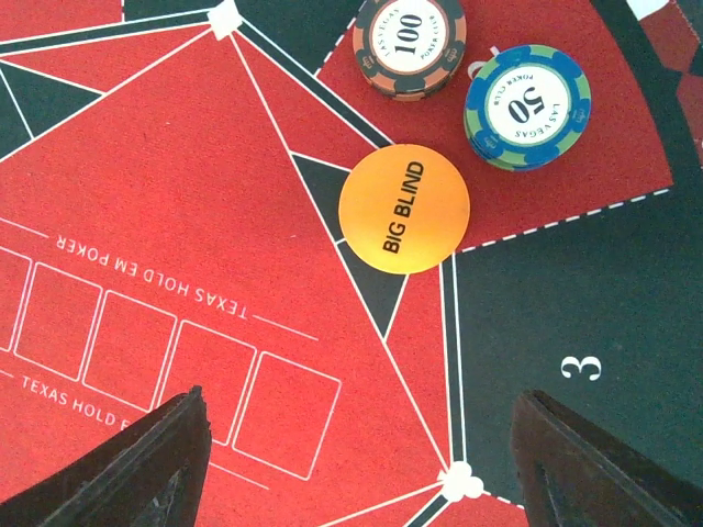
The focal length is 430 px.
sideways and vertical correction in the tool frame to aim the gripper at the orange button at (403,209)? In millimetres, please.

17 mm right / 21 mm up

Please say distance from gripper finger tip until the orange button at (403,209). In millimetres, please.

85 mm

